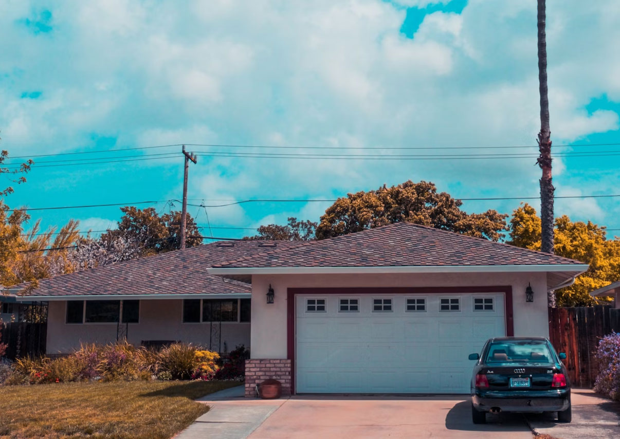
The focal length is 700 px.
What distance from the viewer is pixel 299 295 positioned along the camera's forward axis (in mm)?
16438

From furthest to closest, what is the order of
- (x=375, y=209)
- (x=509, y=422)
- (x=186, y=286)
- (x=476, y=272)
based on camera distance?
1. (x=375, y=209)
2. (x=186, y=286)
3. (x=476, y=272)
4. (x=509, y=422)

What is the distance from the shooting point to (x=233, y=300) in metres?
25.3

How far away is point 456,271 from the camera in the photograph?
15367 millimetres

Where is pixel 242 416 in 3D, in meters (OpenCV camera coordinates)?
(-1.23, 3.63, 12.81)

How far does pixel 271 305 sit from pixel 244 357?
6.43 m

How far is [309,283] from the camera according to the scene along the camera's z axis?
16.4 metres

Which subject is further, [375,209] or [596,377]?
[375,209]

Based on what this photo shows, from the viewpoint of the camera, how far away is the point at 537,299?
15.8m

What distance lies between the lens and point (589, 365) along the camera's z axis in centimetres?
1714

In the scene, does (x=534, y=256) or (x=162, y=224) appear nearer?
(x=534, y=256)

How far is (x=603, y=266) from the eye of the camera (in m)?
35.1

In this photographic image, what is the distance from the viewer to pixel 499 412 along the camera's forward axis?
38.4 feet

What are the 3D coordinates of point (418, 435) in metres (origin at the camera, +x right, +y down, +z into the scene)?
(1.71, 3.40, 10.96)

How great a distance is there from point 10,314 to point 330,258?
91.3ft

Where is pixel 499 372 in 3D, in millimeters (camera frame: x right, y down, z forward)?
(3048, 2454, 11172)

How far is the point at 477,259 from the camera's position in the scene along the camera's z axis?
15.7m

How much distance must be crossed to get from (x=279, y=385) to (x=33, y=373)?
30.1 ft

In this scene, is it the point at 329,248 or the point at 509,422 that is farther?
the point at 329,248

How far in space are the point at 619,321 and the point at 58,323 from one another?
19.2 meters

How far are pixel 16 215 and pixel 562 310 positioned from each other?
13.1 m

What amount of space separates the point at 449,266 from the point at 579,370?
495 centimetres

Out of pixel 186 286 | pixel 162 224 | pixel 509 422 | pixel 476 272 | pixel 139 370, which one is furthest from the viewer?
pixel 162 224
